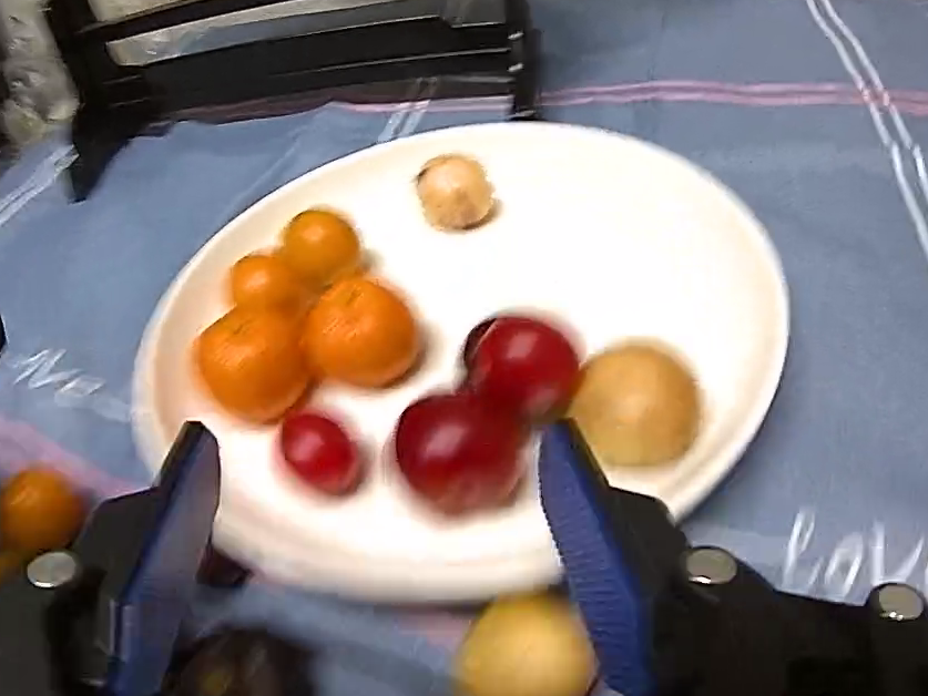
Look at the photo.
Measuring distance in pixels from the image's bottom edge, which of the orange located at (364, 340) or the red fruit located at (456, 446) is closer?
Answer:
the red fruit
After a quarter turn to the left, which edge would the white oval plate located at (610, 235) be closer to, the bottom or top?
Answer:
top
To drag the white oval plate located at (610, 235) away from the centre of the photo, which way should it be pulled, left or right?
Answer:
right
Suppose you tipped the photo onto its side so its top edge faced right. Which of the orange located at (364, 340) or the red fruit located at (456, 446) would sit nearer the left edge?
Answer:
the red fruit
